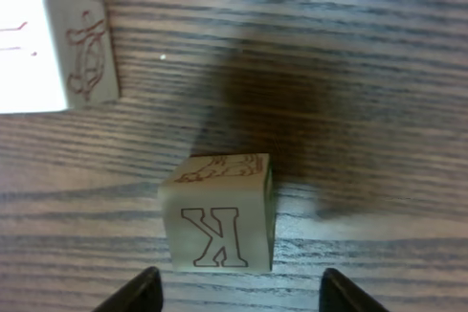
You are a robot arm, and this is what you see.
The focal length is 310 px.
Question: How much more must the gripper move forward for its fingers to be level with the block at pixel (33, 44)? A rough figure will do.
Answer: 1 cm from the fingertips.

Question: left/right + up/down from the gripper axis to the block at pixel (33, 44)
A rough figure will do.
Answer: Move 5 cm left and 7 cm up.

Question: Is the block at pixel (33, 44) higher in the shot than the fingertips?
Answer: Yes.

